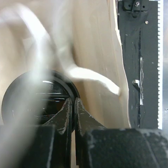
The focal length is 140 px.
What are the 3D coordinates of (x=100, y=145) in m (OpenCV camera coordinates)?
(0.004, 0.014, 0.031)

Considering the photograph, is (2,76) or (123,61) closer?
(2,76)

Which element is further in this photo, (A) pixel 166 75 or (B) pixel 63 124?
(A) pixel 166 75

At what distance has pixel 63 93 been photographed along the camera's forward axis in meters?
0.147

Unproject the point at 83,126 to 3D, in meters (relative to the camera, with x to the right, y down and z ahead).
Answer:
(0.000, 0.024, 0.078)

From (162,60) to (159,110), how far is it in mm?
139

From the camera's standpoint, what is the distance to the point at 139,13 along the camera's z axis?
1.246 ft

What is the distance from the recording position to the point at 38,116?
145mm

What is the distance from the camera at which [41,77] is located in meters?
0.144

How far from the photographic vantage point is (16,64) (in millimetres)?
307

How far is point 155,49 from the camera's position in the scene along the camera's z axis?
1.272 ft

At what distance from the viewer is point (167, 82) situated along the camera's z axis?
1.293 ft

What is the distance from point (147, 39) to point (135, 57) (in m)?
0.060

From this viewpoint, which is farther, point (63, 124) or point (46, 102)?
point (46, 102)

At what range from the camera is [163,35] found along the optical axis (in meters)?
0.393

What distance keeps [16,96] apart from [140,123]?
340 millimetres

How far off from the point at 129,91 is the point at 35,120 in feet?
0.951
